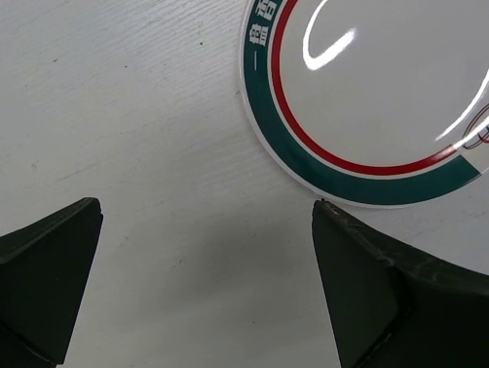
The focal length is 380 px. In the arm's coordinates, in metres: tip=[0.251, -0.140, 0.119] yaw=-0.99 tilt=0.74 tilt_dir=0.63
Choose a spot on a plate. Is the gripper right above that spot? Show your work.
Plate: pixel (388, 49)
Going straight down, the gripper lands at: (219, 167)
Error right in the image ≈ 0.104 m
Error up in the image ≈ 0.074 m
Image right, in the arm's axes = (cos(yaw), sin(yaw)) = (cos(-0.99), sin(-0.99)) = (0.549, -0.836)
Image up, in the arm's axes = (-sin(yaw), cos(yaw)) = (0.836, 0.549)
Move = error right * image right + error up * image up = 0.104 * (0.549, -0.836) + 0.074 * (0.836, 0.549) = (0.119, -0.046) m
New position = tip + move = (0.251, -0.140) + (0.119, -0.046) = (0.370, -0.186) m
Length of the move = sqrt(0.119^2 + (-0.046)^2) = 0.128 m
Lined up (within 0.02 m)? 0.128 >= 0.02, so no
